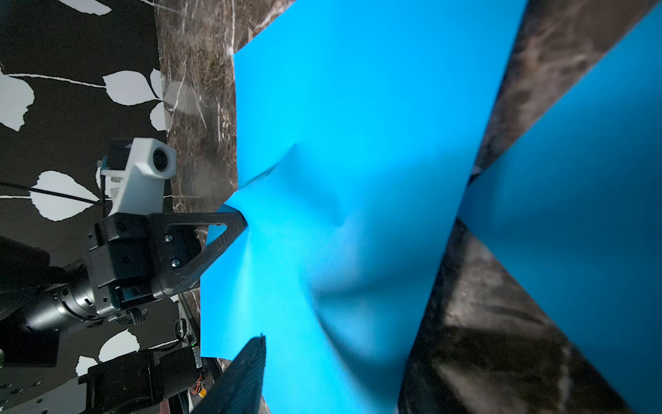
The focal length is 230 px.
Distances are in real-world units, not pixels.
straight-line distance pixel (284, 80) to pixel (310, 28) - 3.1 cm
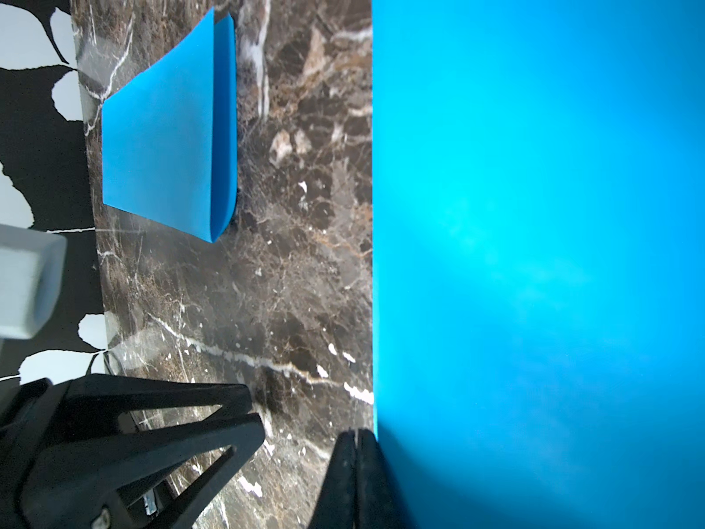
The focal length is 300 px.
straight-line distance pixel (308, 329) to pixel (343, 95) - 8.8 cm
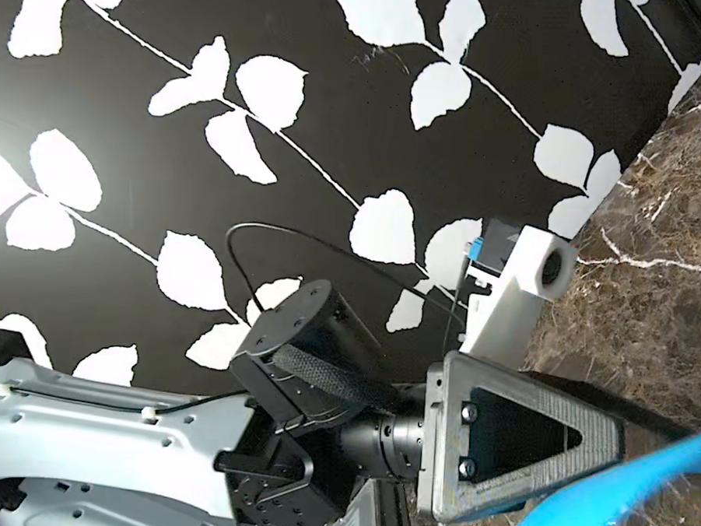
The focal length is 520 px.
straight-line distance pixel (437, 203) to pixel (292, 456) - 46.5 cm
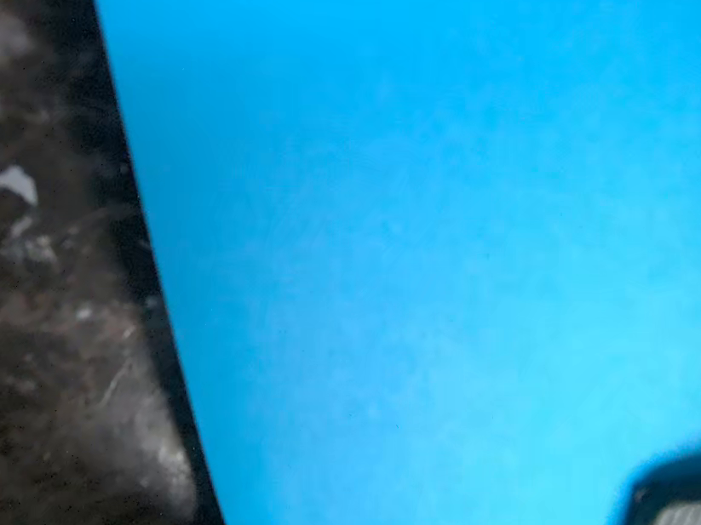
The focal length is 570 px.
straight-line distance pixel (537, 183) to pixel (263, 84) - 4.4 cm
